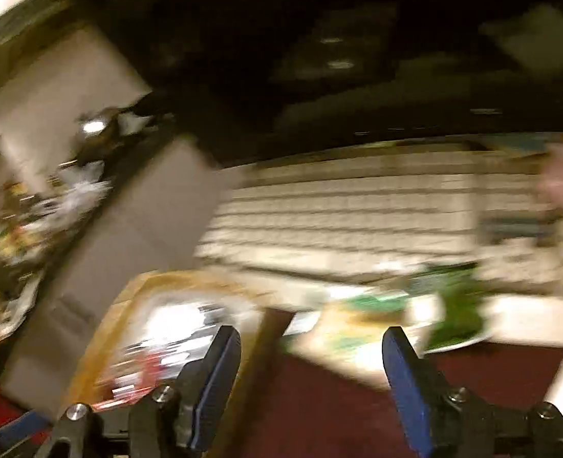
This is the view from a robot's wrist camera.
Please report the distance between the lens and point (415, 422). 66 millimetres
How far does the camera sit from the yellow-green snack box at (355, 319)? 209 millimetres
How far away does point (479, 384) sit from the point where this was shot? 145 millimetres
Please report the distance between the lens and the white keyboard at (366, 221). 258 millimetres
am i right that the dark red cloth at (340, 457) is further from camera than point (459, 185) no
